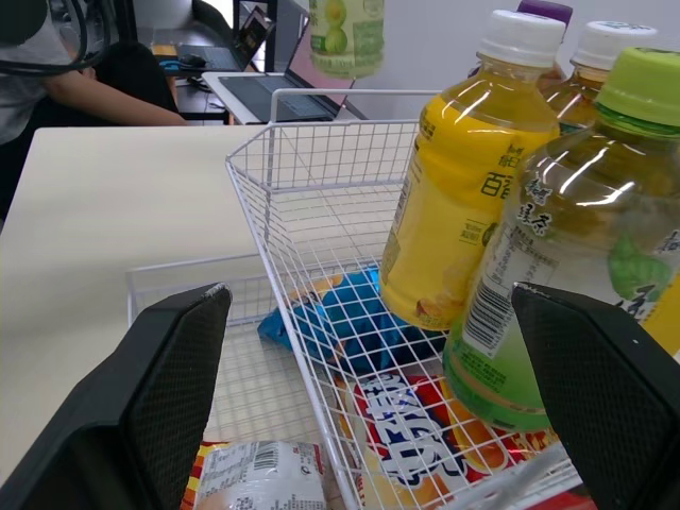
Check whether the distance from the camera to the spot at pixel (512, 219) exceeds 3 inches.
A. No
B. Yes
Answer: B
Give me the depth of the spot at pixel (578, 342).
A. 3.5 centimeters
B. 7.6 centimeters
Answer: B
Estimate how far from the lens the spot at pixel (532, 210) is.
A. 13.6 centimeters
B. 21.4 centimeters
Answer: A
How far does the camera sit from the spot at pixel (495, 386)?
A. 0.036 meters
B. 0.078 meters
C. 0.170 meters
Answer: C
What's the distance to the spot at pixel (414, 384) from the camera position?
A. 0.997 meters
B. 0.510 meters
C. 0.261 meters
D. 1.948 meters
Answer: C
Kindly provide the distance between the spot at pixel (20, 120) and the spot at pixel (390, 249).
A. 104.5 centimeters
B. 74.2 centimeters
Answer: A
